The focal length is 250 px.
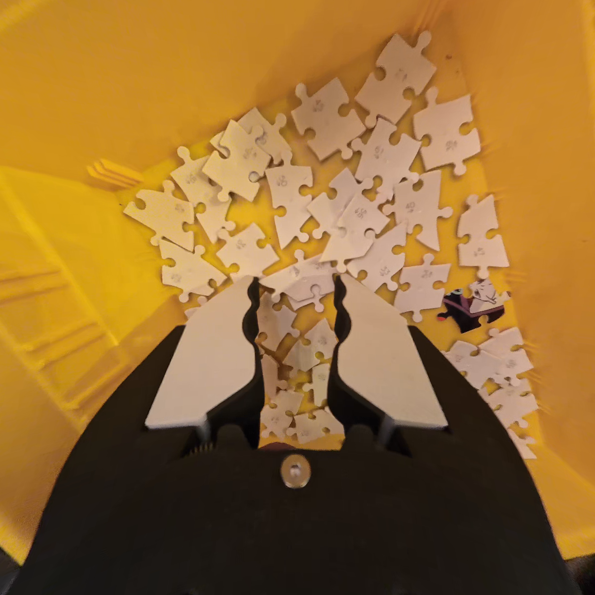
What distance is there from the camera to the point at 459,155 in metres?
0.124

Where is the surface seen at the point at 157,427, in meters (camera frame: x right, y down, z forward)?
(-0.034, 0.031, 0.060)

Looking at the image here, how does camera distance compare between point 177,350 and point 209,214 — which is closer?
point 177,350

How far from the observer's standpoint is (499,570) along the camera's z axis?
0.038 meters

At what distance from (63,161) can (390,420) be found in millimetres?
150

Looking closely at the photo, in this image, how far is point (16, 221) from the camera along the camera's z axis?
88 millimetres

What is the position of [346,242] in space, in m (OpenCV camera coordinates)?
(0.027, -0.030, 0.136)

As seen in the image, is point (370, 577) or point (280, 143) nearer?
point (370, 577)

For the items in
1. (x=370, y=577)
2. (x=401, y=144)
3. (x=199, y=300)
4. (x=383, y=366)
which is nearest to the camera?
(x=370, y=577)

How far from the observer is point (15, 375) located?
7.4cm

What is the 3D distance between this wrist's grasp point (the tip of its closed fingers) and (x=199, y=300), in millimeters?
59

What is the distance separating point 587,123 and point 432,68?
0.216 ft

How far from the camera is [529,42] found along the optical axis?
0.293 feet

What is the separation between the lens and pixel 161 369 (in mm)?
75

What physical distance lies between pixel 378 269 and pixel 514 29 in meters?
0.101

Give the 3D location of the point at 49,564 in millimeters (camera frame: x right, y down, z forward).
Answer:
(-41, 44, 41)

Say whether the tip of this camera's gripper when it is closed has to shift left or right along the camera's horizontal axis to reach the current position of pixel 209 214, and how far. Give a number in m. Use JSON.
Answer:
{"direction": "left", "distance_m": 0.047}

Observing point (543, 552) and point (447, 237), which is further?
point (447, 237)

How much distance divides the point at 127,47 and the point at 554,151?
14.9 centimetres

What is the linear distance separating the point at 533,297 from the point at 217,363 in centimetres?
16.0

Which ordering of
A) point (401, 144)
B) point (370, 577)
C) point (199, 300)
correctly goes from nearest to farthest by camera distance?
point (370, 577)
point (401, 144)
point (199, 300)

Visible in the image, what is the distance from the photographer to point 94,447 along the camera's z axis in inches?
2.22

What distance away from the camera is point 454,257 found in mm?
140

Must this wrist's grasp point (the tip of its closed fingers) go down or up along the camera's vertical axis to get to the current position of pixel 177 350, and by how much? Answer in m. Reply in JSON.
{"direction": "down", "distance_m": 0.027}

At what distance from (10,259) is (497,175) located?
7.95 inches

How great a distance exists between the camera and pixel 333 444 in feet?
0.574

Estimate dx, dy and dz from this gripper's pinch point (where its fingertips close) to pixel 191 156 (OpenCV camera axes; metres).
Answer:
(-0.055, -0.062, -0.014)
